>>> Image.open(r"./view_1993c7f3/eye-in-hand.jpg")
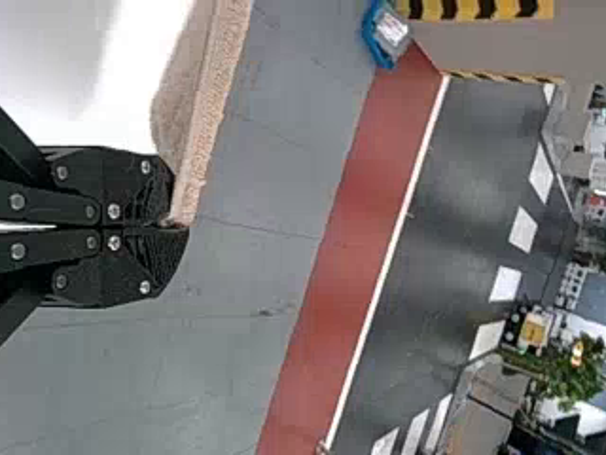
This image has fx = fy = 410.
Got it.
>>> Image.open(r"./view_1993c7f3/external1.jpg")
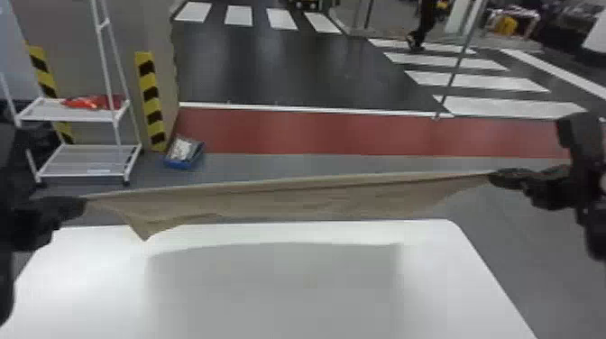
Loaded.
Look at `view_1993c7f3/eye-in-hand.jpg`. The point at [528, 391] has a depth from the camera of 8.9 meters.
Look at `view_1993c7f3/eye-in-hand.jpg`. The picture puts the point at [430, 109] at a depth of 2.9 meters.
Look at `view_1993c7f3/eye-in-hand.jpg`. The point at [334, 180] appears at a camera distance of 2.3 meters.
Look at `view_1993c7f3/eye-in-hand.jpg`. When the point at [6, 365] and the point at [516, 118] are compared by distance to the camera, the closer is the point at [6, 365].
